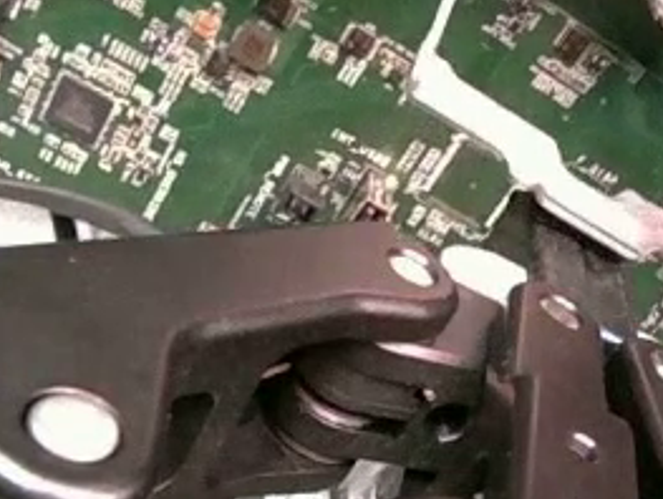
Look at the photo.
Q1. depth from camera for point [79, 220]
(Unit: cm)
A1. 21.2 cm.

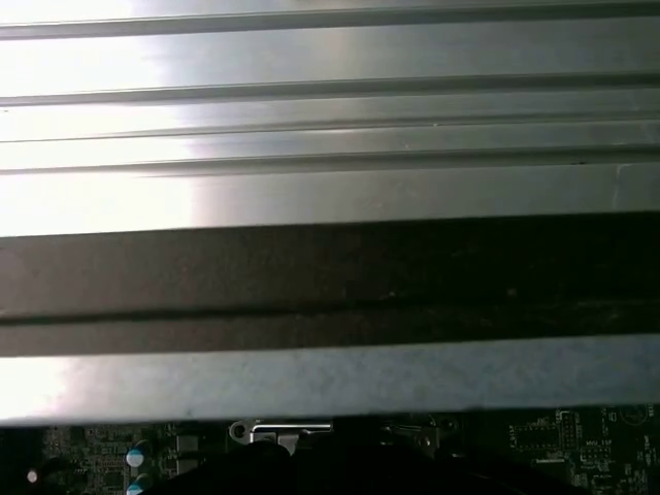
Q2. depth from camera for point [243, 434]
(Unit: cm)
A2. 18.4 cm.

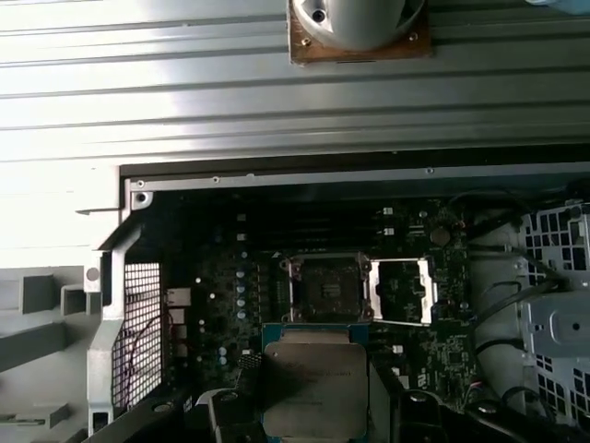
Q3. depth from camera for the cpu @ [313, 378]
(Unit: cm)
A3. 15.0 cm.

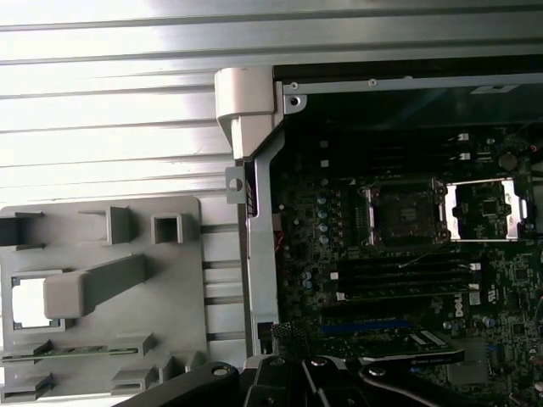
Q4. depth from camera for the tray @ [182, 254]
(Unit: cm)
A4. 36.9 cm.

